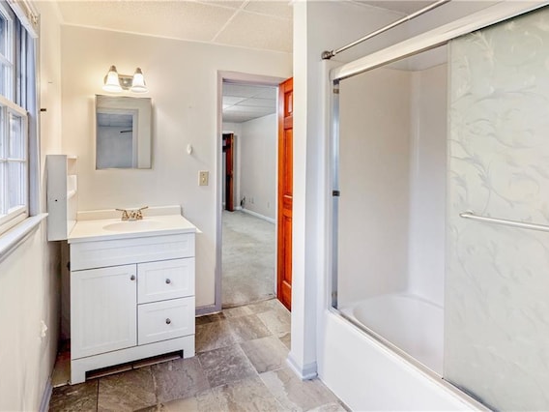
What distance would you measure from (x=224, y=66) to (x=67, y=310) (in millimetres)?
2144

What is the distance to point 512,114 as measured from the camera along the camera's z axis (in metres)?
1.26

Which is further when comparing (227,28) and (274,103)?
(274,103)

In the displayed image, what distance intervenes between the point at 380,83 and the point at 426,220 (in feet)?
3.03

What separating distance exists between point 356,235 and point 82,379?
5.86 ft

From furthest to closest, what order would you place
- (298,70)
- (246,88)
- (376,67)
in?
(246,88)
(298,70)
(376,67)

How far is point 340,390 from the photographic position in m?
1.90

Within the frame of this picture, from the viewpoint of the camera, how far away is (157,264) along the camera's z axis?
7.32 feet

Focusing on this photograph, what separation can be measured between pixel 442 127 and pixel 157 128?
6.54ft

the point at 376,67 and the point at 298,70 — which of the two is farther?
the point at 298,70

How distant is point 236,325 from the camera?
278cm

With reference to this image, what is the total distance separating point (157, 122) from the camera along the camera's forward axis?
2751 millimetres

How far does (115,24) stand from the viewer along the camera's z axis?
2.46m

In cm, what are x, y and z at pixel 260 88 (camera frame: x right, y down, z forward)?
(-18, -156, 483)

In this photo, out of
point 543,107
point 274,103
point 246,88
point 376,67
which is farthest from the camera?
point 274,103

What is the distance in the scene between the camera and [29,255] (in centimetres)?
155

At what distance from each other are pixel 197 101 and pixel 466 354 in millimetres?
2417

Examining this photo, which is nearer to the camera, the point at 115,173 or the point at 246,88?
the point at 115,173

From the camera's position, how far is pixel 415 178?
94.8 inches

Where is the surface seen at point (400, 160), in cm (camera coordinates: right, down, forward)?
(83, -30, 237)

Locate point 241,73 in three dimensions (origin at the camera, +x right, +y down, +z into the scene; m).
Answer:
(-0.27, -1.07, 2.94)

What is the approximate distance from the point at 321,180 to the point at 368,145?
1.43 ft

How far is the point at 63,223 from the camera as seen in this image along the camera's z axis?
6.41 feet
